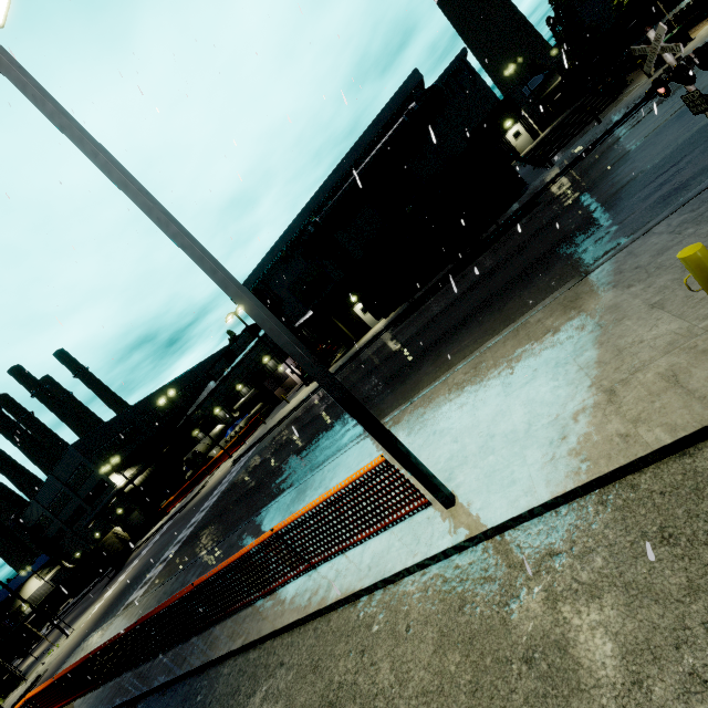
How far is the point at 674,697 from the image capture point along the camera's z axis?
2309mm

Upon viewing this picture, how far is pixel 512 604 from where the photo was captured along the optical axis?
3559 mm

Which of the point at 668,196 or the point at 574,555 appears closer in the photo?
the point at 574,555

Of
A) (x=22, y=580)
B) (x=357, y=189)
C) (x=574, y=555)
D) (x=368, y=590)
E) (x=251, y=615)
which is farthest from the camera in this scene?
(x=22, y=580)

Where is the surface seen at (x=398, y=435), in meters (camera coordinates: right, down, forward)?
(1.09, 1.98, 8.60)

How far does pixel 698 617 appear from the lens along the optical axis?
250 centimetres

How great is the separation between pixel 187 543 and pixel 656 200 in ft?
83.2

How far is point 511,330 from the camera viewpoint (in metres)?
8.27

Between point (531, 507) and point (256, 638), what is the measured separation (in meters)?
5.63

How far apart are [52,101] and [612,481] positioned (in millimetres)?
7800

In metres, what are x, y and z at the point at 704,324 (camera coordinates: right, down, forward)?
(4.18, -0.35, 4.22)

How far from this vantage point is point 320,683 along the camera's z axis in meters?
4.68

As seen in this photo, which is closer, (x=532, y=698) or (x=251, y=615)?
(x=532, y=698)

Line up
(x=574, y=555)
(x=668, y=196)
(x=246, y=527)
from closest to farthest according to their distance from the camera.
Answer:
(x=574, y=555), (x=668, y=196), (x=246, y=527)

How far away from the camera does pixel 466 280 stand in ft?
58.6

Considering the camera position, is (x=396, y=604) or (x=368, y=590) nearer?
(x=396, y=604)

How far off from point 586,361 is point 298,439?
16.0 metres

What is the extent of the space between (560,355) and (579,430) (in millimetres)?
1949

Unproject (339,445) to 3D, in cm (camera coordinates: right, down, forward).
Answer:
(-54, 328, 1271)

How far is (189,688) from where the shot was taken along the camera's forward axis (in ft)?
23.6

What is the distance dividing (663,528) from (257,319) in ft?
15.5

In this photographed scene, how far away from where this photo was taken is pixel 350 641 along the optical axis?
485 centimetres

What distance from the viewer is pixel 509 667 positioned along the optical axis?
315 cm
